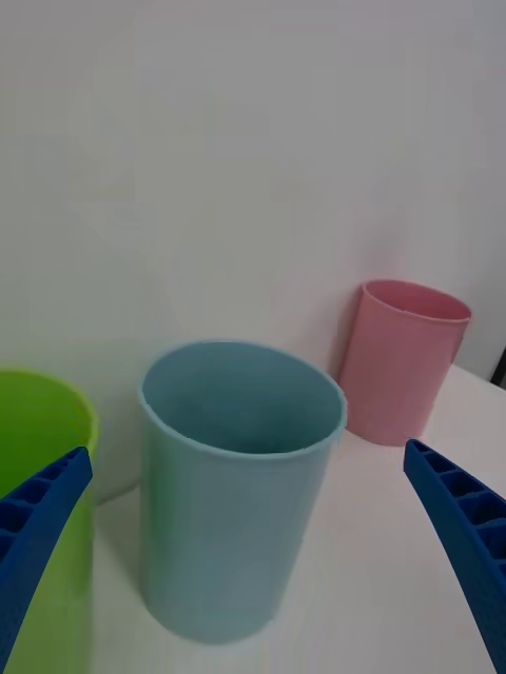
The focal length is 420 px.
### Range to the lime green bin? Report lengths in mm. No need to be exact.
Around 326 millimeters.

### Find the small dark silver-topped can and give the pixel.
This photo doesn't show any small dark silver-topped can.

### Tell me the distance between the camera and the pink bin. Report lengths in mm. No need to be exact.
Roughly 584 millimeters.

